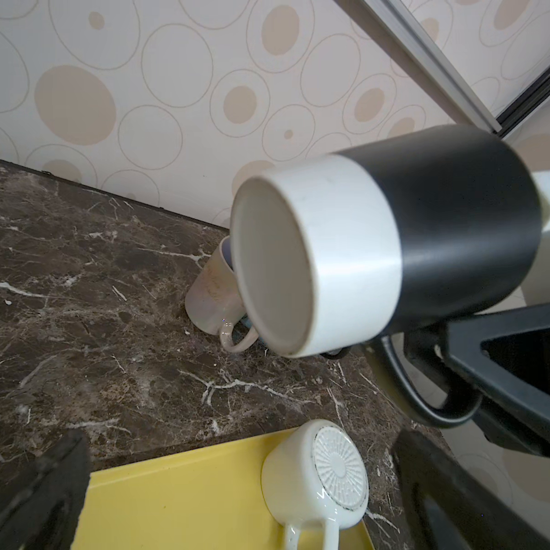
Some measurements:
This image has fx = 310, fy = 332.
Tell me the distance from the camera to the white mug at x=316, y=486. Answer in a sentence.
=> The white mug at x=316, y=486 lies at roughly 291 mm from the camera.
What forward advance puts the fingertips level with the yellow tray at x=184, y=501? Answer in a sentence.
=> Counting only the direction the gripper points, the yellow tray is ahead of the jaw tips by 117 mm.
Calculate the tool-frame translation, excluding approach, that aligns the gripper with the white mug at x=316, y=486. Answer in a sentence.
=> Aligning the claw with the white mug at x=316, y=486 in the gripper frame takes 71 mm right and 209 mm down.
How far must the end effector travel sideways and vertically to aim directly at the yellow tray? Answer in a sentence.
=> The horizontal and vertical correction to target the yellow tray is 56 mm left and 233 mm down.
